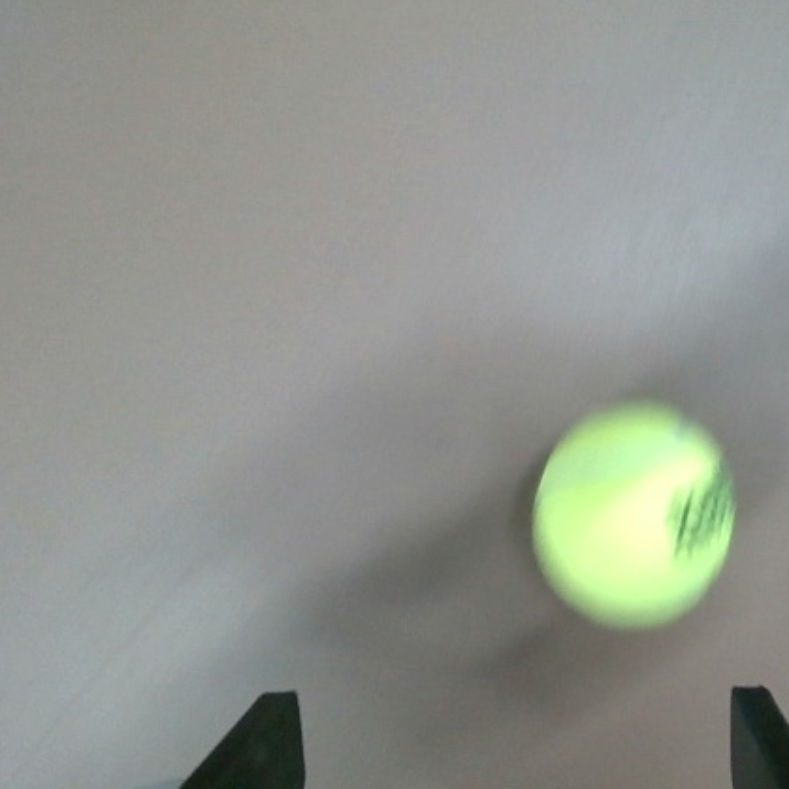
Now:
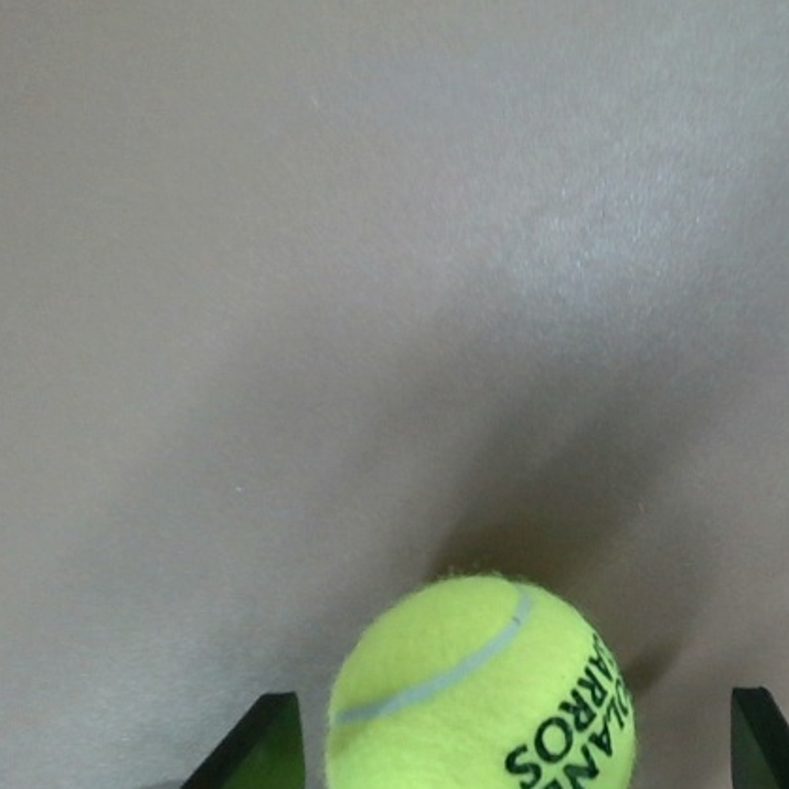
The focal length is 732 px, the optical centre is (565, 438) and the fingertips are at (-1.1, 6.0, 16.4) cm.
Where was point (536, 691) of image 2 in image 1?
[686, 483]
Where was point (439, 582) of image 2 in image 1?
[617, 408]
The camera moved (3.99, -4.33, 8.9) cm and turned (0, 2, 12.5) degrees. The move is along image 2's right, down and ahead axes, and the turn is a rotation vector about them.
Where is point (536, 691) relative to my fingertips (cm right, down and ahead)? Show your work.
Same point in image 1: (686, 483)
Lens distortion: small
Without the rotation = (686, 483) rotated by (0, -2, -12.5) degrees = (667, 458)
Parallax in y = 458 - 691 = -233 px
Pixels from centre = 458 - 438 = 20 px
Depth = (focal length * move down - pixels from centre * move ahead) / parallax = (732 * (-4.33) - 20 * 8.9) / (-233) = (-3169.56 - 178) / (-233) = -3347.56 / (-233) = 14.4 cm
Right of the camera = (x - centre x) * depth / focal length = (536 - 565) * 14.4 / 732 = -0.6 cm
Down from the camera = (y - centre y) * depth / focal length = (691 - 438) * 14.4 / 732 = 5.0 cm
From the fingertips = (right, down, depth) - fingertips = (-0.6, 5.0, 14.4) - (-1.1, 6.0, 16.4) = (0.5, -1.0, -2.0) cm
Between the fingers? maybe
